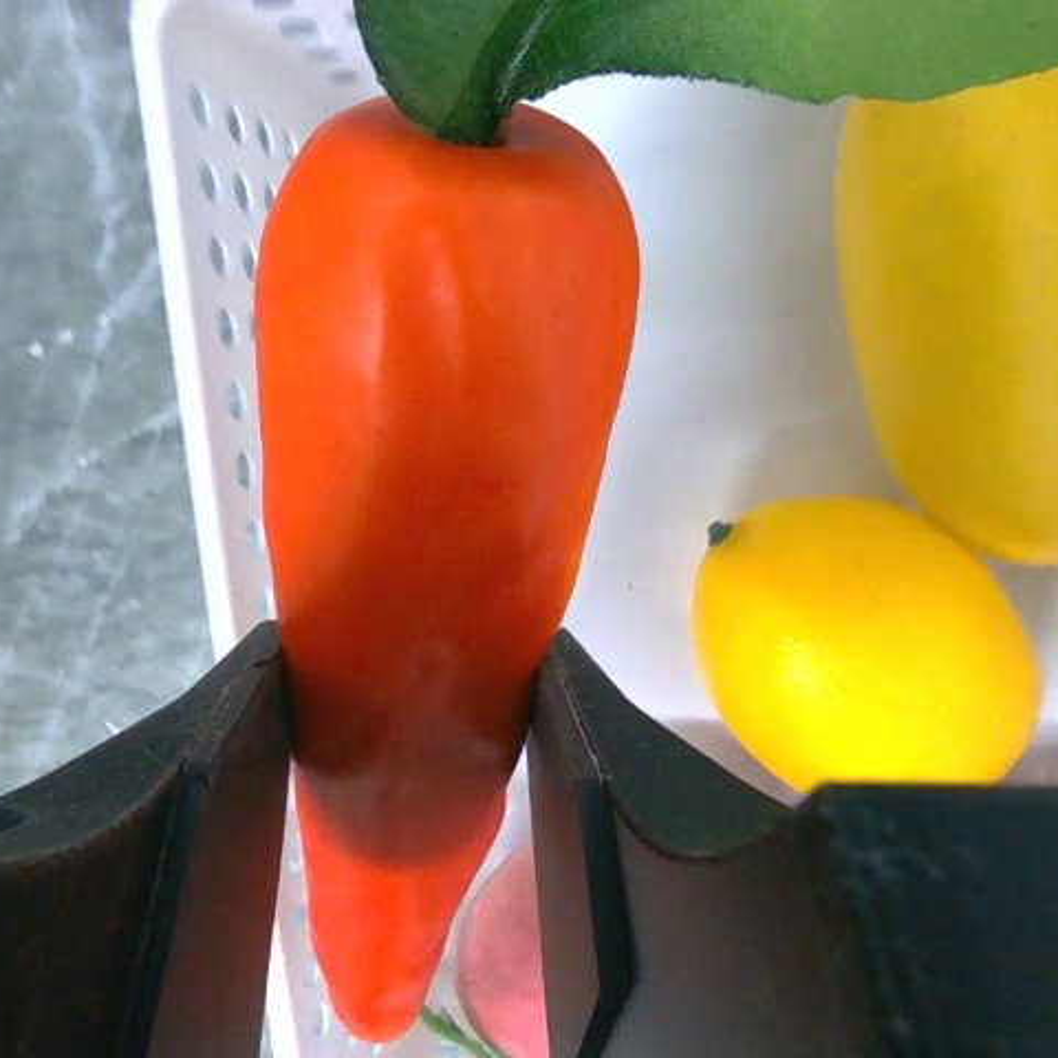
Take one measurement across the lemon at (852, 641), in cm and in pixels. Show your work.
Actual size ≈ 7.0 cm
Endpoints: (696, 649), (1026, 633)
Size in the image = sqrt((1026 - 696)^2 + (649 - 633)^2) = 330 px
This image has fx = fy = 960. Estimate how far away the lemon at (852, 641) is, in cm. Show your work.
Depth = focal length * actual size / size in the image = 960 * 7.0 / 330 = 20.4 cm
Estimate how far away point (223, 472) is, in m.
0.195
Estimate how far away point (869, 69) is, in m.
0.086
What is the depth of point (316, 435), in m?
0.099
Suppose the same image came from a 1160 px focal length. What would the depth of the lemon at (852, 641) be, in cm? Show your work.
Depth = focal length * actual size / size in the image = 1160 * 7.0 / 330 = 24.6 cm
